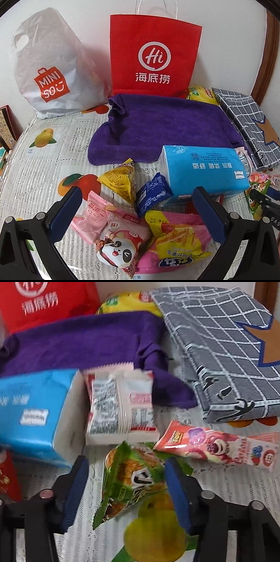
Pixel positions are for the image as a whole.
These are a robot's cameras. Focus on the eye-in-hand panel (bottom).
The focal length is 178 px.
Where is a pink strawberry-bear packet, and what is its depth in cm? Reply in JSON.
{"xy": [217, 446], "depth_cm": 13.2}
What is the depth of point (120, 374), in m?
0.170
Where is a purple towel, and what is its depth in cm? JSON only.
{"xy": [79, 345], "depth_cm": 29.3}
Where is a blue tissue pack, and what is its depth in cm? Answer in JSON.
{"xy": [19, 415], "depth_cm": 13.3}
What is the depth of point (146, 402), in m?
0.156
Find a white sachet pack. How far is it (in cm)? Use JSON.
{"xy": [120, 409], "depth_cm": 15.2}
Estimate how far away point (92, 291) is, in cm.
31.0
